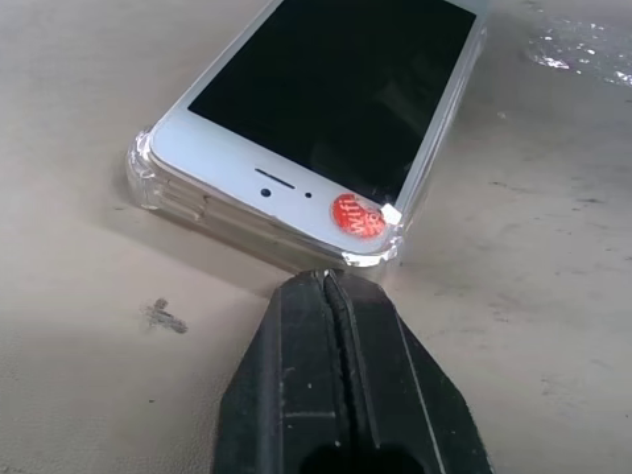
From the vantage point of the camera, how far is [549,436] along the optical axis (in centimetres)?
9.4

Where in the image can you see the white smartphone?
(318, 97)

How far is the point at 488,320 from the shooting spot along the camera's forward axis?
10.9 cm

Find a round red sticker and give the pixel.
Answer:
(359, 215)

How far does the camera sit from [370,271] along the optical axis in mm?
107

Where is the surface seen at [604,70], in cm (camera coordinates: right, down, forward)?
(10.0, -5.8, 19.1)

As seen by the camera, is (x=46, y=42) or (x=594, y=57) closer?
(x=46, y=42)

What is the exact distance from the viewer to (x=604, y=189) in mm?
146

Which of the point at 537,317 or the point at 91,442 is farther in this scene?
the point at 537,317

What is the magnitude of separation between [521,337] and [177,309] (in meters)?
0.069

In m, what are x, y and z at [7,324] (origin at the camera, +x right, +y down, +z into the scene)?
(-0.054, 0.015, 0.086)

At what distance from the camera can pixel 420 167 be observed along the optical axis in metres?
0.121

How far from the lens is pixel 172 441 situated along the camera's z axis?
79 millimetres

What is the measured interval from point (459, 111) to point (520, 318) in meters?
0.072

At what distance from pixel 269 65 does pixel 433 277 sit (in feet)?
0.210

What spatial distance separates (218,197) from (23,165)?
46mm

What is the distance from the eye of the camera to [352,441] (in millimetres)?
60

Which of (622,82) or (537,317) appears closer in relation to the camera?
(537,317)

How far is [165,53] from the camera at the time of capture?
5.75 inches
